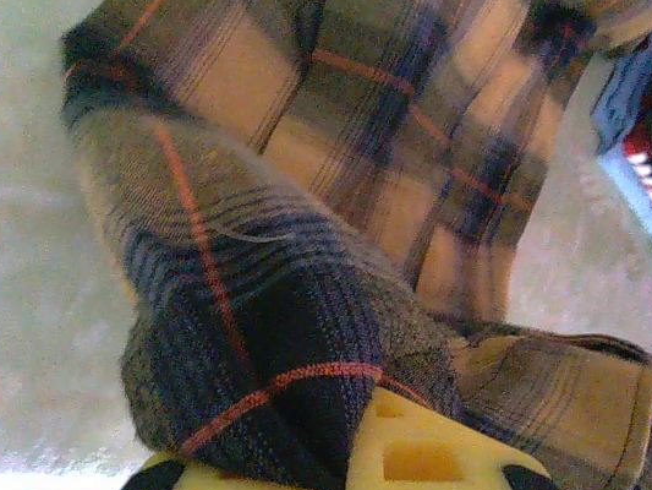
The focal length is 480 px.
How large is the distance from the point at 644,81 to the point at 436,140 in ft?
0.92

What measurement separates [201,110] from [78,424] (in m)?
0.14

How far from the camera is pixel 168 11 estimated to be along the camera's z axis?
0.626 feet

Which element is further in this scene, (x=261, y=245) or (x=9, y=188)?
(x=9, y=188)

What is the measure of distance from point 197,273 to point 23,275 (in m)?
0.13

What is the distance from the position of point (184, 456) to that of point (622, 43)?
1.465ft

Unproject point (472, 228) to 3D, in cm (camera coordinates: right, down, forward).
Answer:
(10.0, -1.1, 32.5)

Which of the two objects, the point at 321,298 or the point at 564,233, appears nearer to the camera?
the point at 321,298

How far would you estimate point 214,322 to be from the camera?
0.08m

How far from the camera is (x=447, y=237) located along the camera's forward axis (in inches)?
12.17

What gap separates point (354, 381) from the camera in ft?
0.23

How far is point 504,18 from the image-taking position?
27.9cm

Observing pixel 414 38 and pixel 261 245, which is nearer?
pixel 261 245

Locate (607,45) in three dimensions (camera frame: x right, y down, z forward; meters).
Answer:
(0.229, -0.161, 0.378)

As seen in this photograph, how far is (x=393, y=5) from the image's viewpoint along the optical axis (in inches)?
8.58

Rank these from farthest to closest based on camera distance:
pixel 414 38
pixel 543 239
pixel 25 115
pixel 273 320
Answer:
pixel 543 239
pixel 414 38
pixel 25 115
pixel 273 320

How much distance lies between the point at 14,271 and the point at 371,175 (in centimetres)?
16.3

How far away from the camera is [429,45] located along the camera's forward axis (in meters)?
0.23

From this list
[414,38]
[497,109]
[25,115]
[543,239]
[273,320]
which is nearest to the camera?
[273,320]

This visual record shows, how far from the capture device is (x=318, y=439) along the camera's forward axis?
0.212 ft

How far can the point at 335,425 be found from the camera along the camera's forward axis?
6.5 centimetres

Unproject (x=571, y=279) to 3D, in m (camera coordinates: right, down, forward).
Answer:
(0.231, 0.033, 0.445)
